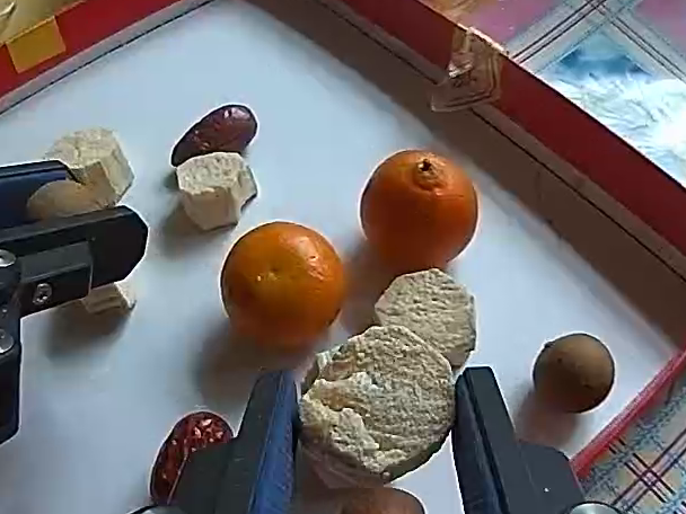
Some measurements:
width of the rough pale chunk near (216, 180)?
[1] 24 mm [2] 102 mm [3] 50 mm [4] 12 mm
[1] 24 mm
From this vantage point, how far off is the rough pale chunk near (216, 180)?
[1] 119 mm [2] 37 mm [3] 66 mm [4] 215 mm
[4] 215 mm
